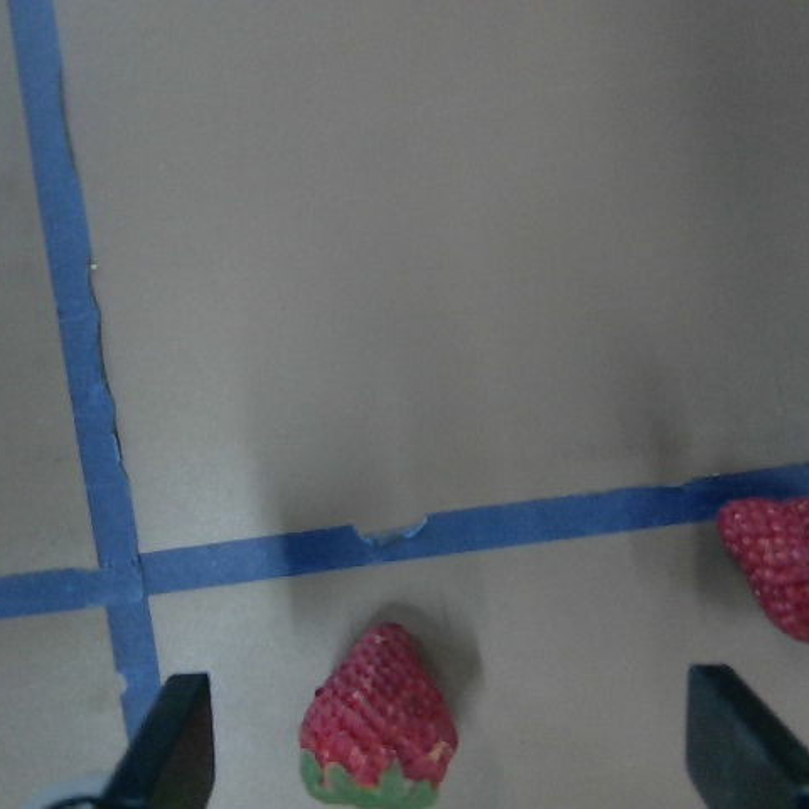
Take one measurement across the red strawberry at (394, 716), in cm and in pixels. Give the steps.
Real size ≈ 2.9 cm
Edge pixels: (305, 716), (449, 716)
Size in pixels = 449 − 305 = 144 px
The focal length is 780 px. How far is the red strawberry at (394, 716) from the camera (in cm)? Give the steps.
Depth = focal length × real size ÷ size in pixels = 780 × 2.9 ÷ 144 = 15.7 cm
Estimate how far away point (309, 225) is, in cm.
17.2
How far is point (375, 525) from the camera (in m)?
0.18
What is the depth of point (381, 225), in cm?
17.1
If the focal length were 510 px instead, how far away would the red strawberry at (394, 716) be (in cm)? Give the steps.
Depth = focal length × real size ÷ size in pixels = 510 × 2.9 ÷ 144 = 10.3 cm
